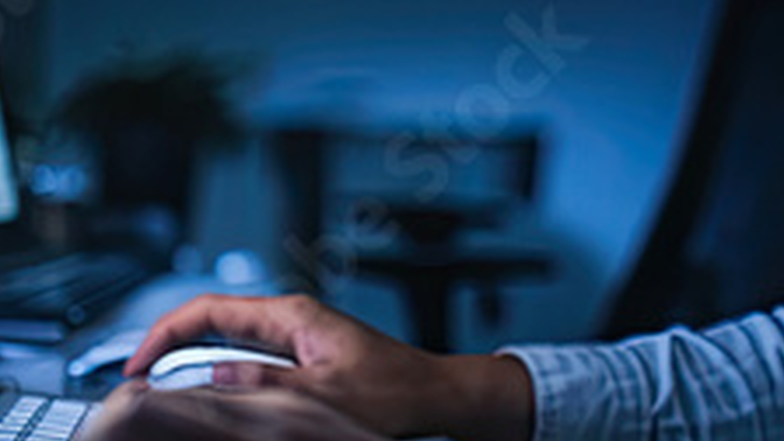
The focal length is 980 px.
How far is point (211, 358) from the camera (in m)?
0.680
